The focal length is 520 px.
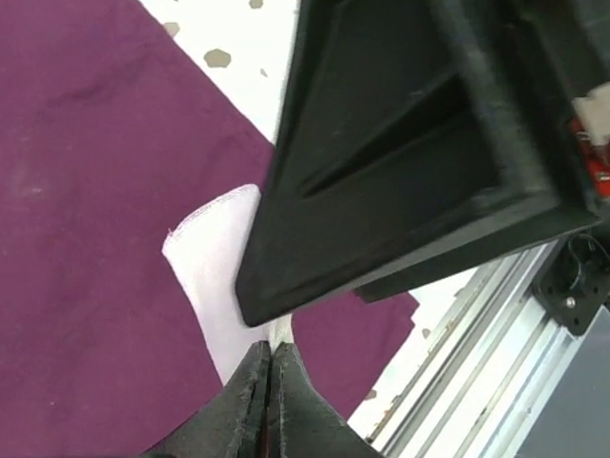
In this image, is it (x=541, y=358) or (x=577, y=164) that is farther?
(x=541, y=358)

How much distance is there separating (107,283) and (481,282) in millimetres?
304

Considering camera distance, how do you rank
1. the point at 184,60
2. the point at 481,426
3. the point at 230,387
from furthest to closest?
the point at 481,426 → the point at 184,60 → the point at 230,387

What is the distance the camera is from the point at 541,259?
476 millimetres

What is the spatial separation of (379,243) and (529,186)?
0.033m

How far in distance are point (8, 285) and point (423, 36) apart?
0.298m

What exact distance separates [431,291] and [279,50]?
22.7 centimetres

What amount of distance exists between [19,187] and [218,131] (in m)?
0.135

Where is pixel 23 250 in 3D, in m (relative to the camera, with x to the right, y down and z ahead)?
(-0.172, 0.013, 0.315)

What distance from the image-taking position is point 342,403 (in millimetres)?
376

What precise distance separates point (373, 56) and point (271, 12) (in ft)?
1.107

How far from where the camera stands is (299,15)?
11.0cm

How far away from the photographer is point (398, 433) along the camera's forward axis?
0.393 meters

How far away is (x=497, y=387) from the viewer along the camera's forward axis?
0.433 m

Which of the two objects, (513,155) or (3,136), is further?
(3,136)

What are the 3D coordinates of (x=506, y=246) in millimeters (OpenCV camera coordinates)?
(62, 5, 159)

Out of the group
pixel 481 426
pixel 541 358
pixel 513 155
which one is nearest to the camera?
pixel 513 155

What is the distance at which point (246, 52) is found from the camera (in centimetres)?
40.0

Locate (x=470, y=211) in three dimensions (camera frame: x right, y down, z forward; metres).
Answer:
(0.027, -0.003, 0.084)

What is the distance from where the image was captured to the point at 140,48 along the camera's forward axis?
366 mm

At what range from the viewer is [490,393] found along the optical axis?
0.430 m

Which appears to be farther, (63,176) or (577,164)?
(63,176)

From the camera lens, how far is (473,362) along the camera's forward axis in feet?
1.409
